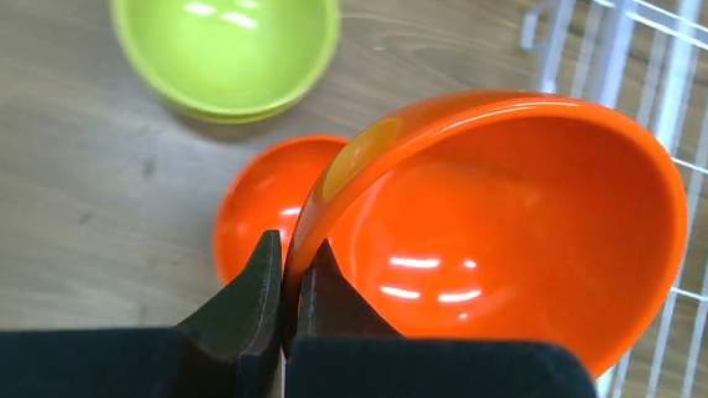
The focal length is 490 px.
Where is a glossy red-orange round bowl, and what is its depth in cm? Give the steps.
Location: (264, 196)
Opposite edges: (224, 281), (302, 138)
Span in pixels = √((302 − 224)² + (281 − 138)²) = 163 px
Real span ≈ 8.6 cm
Depth = focal length × real span / span in pixels = 490 × 8.6 / 163 = 25.9 cm
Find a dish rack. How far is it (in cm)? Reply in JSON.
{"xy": [622, 39], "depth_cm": 24.4}
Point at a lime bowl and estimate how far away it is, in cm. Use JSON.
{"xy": [226, 1], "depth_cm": 27.7}
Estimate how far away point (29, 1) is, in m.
0.289
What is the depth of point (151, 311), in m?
0.296
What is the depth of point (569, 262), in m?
0.160
